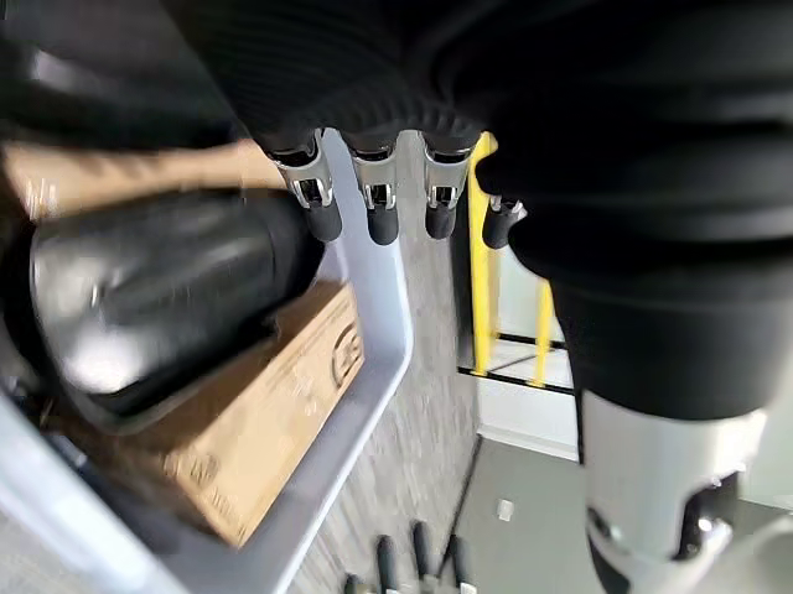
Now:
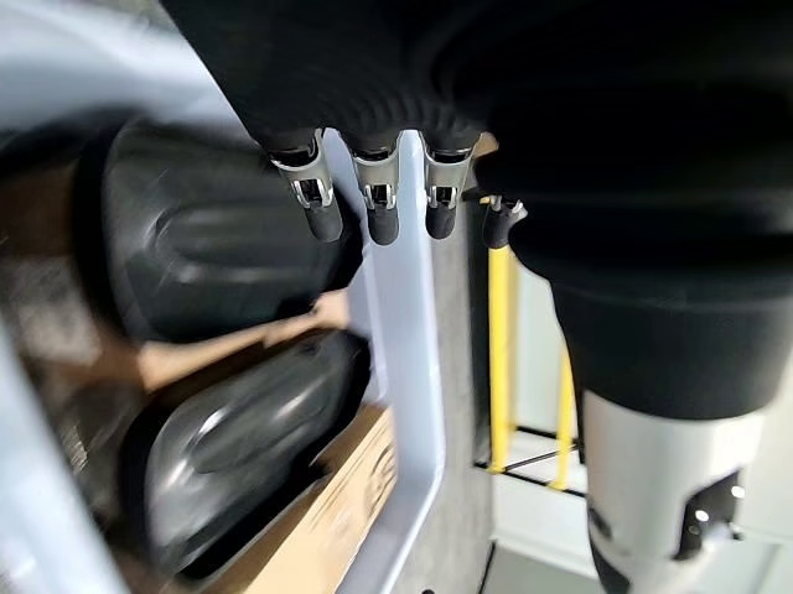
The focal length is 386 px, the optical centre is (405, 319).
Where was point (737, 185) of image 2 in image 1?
on the gripper
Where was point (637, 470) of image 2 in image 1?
on the gripper
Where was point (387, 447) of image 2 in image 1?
[350, 324]
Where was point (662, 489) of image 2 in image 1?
on the gripper
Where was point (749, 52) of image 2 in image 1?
on the gripper
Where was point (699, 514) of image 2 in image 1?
on the gripper
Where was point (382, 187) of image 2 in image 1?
on the gripper
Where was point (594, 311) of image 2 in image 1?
on the gripper
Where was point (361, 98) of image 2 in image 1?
on the gripper
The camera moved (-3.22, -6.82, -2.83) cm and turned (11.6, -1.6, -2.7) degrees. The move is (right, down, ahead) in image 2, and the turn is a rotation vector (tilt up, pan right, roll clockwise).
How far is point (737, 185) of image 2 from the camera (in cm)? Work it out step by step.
Match in image 1: it moves with the camera, so can't triangulate
Depth by eye ≈ 4.4 cm
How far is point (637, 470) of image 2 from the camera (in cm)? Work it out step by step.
Match in image 1: it moves with the camera, so can't triangulate
Depth by eye ≈ 6.5 cm
